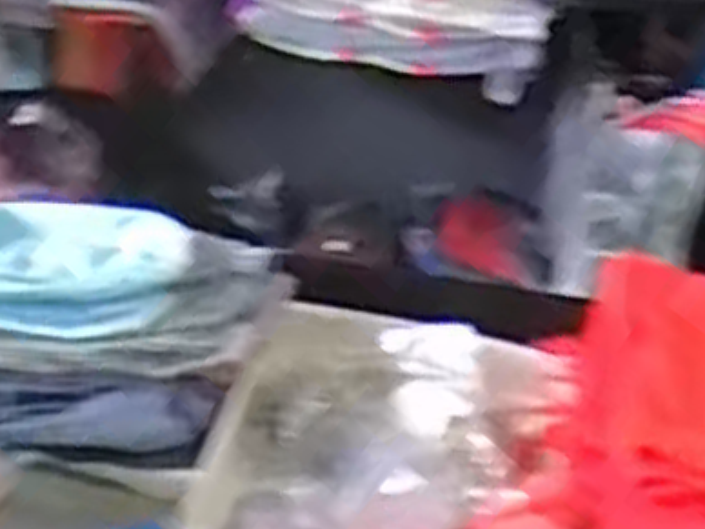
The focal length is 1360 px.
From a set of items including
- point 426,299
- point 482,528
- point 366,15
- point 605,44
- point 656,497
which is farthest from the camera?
point 605,44

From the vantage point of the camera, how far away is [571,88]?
6.765 feet

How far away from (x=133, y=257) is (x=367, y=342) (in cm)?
19.7

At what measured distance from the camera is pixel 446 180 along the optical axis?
2302mm

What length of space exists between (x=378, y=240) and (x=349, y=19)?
1.813 feet

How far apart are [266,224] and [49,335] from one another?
125.5 centimetres

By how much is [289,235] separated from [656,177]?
65.5cm

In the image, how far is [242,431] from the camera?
1.07 m

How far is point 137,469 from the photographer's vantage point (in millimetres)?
1021

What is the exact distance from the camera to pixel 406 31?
1.77 meters

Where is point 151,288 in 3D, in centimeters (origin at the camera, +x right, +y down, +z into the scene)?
(-15.7, 1.8, 106.3)

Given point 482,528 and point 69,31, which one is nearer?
point 482,528

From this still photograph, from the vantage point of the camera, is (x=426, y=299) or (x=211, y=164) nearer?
(x=426, y=299)

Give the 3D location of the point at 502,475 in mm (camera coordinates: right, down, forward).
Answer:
(109, 153, 993)

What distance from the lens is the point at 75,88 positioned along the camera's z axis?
222.8cm

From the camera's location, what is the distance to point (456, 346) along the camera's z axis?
105.9cm

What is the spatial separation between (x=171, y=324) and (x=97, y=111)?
1294 mm

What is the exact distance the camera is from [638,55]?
2012 mm

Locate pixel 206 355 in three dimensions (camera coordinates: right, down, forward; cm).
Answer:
(-11.3, 7.0, 105.1)

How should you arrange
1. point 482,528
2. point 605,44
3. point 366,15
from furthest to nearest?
point 605,44
point 366,15
point 482,528

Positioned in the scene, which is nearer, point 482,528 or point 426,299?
point 482,528

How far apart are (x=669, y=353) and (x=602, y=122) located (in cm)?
80.9

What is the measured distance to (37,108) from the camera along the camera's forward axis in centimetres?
223.5
